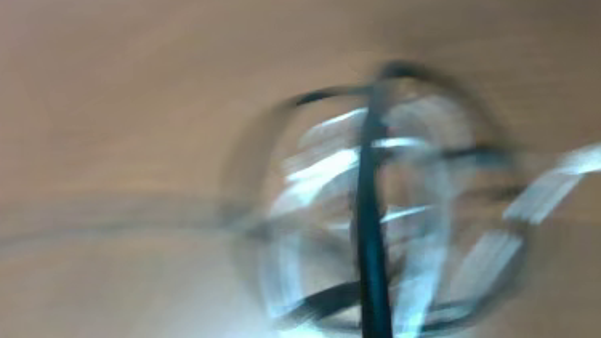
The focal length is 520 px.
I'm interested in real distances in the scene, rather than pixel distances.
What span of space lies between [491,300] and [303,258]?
145 millimetres

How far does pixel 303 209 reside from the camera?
15.79 inches

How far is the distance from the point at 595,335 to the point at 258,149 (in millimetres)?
289

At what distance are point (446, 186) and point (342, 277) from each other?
0.344 ft

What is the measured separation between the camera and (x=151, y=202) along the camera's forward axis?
426mm

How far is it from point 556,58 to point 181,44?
11.30 inches

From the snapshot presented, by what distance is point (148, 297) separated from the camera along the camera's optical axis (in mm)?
422

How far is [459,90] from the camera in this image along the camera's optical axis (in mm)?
383

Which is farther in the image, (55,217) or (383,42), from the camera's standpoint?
(55,217)

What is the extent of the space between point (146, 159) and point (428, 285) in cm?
24.1

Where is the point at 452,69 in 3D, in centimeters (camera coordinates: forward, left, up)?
(38.5, -11.5, 7.5)

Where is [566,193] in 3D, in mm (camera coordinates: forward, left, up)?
(361, -196, -17)

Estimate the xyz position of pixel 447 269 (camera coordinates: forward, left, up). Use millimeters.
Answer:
(375, -111, -76)

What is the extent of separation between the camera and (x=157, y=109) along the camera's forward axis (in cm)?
43.0

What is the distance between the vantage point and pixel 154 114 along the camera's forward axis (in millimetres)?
431

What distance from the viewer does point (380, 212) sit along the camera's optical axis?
0.388m

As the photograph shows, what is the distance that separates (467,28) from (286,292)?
9.56 inches

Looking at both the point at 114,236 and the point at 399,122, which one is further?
the point at 114,236

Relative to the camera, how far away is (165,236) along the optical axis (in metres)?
0.422

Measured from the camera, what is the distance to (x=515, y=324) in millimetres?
362
